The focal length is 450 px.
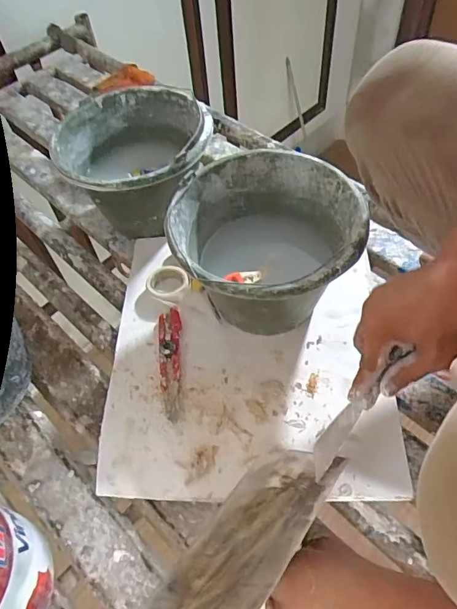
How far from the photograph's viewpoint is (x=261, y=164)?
63.2 centimetres

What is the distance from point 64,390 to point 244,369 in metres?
0.26

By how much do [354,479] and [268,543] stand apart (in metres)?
0.17

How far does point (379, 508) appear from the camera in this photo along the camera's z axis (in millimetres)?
526

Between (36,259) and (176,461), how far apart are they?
429mm

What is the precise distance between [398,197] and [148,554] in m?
0.48

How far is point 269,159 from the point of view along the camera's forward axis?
0.63 m

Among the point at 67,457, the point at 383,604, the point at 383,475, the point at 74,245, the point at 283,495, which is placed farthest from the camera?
the point at 74,245

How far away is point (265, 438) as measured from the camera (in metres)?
0.57

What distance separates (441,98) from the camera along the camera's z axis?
1.307 ft

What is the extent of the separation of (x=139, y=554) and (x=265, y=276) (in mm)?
376

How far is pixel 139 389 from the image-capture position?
61.7 centimetres

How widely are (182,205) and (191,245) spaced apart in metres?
0.06

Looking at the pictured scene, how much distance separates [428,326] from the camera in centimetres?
35.9

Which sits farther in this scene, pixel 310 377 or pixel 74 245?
pixel 74 245

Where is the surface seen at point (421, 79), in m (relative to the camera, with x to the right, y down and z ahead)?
(0.170, -0.198, 0.398)

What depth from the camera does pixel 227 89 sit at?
80.59 inches

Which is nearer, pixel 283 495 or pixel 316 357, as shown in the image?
pixel 283 495

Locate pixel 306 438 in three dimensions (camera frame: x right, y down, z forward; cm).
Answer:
(9.8, 16.7, 56.4)

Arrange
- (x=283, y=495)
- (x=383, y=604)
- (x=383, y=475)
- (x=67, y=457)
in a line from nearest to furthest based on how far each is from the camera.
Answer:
1. (x=383, y=604)
2. (x=283, y=495)
3. (x=383, y=475)
4. (x=67, y=457)

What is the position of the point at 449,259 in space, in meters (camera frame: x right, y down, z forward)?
(0.173, -0.035, 0.353)

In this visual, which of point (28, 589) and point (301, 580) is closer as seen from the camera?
point (301, 580)

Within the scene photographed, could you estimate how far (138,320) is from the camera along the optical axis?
26.82 inches
